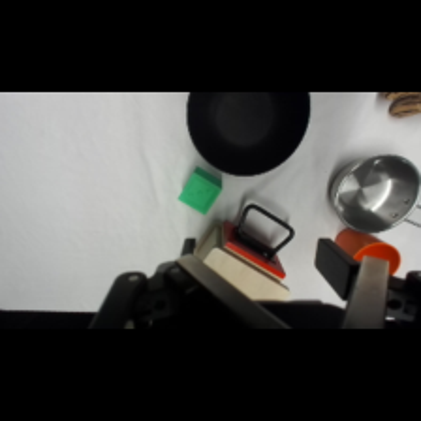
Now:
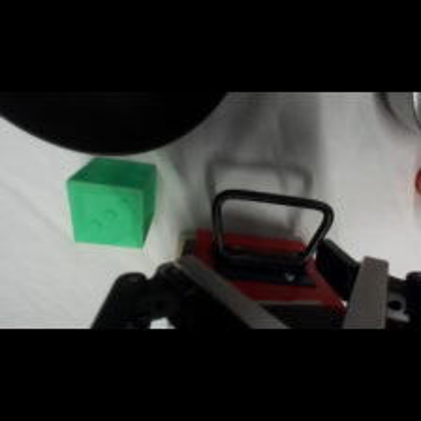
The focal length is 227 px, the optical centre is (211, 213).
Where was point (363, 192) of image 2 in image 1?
[310, 233]
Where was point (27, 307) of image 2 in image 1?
[101, 229]
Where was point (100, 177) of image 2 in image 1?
[203, 176]
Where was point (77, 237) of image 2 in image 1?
[179, 197]
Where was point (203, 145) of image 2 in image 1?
[247, 181]
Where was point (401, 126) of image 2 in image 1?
[333, 208]
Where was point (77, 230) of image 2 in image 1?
[182, 194]
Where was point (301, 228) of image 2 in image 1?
[275, 241]
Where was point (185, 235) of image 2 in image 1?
[216, 222]
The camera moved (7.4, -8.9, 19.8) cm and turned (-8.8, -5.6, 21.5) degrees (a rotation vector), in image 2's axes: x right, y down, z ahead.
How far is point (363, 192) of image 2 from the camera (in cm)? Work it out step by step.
In image 1: (310, 233)
Lens distortion: small
Without the rotation = (310, 233) rotated by (8.8, 5.6, -21.5) degrees = (332, 155)
Parallax in y = 155 - 192 = -37 px
Pixels from centre = 155 - 213 = -58 px
Depth = (focal length * move down - pixels from centre * move ahead) / parallax = (227 * (-8.9) - (-58) * 19.8) / (-37) = (-2020.3 - (-1148.4)) / (-37) = -871.9 / (-37) = 23.6 cm
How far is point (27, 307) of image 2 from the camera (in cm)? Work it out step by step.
In image 1: (101, 229)
Lens distortion: small
Without the rotation = (101, 229) rotated by (8.8, 5.6, -21.5) degrees = (134, 228)
Parallax in x = 134 - 27 = 107 px
Pixels from centre = 134 - 211 = -77 px
Depth = (focal length * move right - pixels from centre * move ahead) / parallax = (227 * 7.4 - (-77) * 19.8) / 107 = (1679.8 - (-1524.6)) / 107 = 3204.4 / 107 = 29.9 cm
